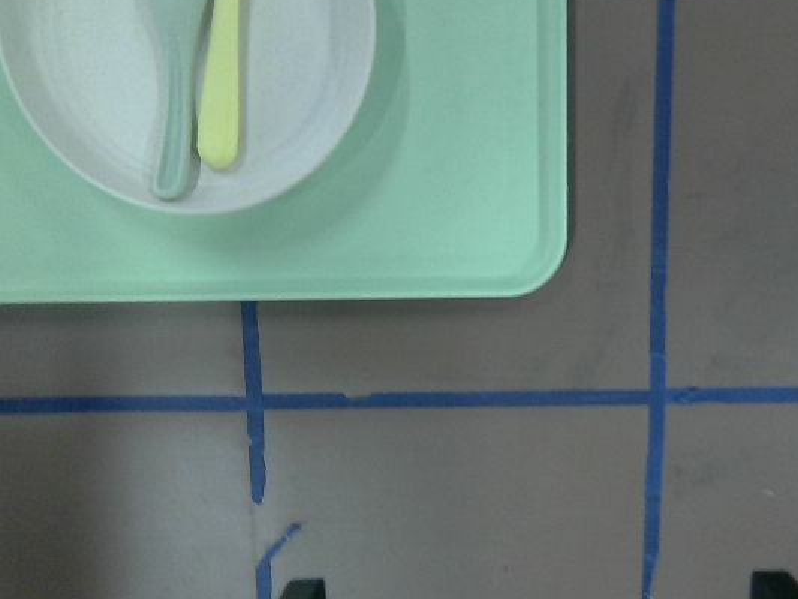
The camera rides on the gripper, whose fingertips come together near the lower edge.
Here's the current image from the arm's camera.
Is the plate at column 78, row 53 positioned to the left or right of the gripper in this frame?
left
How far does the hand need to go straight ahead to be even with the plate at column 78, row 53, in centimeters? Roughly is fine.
24
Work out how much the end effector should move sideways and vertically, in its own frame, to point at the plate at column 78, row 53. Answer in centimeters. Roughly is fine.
left by 24 / up by 19
